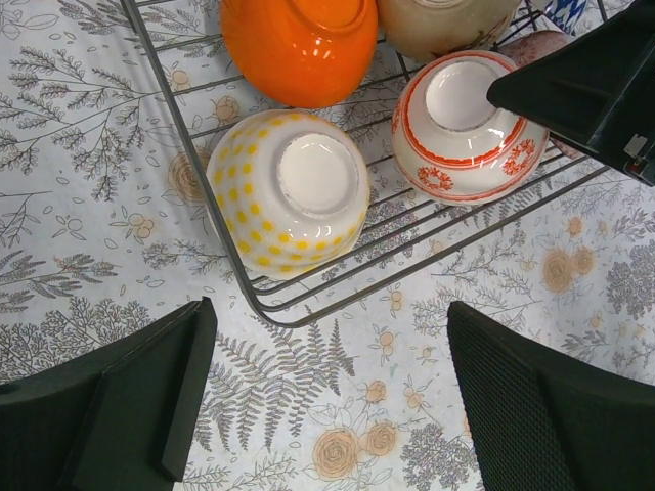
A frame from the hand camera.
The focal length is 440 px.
Is the dish rack at [412, 225] to the right of the yellow-dotted bowl at [286, 173] or to the left of it, in the image? right
Compared to the dish rack at [412, 225], is the cream-white bowl at [467, 145] down or up on screen? up
Should the gripper translate right or left in the image frame to decrease separation from the cream-white bowl at [467, 145]? right
To be at the yellow-dotted bowl at [286, 173], must the dish rack at [412, 225] go farther from the camera or closer to it? closer
Moving the gripper 0.4 m ahead, are its fingertips left short of the cream-white bowl at [467, 145]? Reply YES or NO. NO.
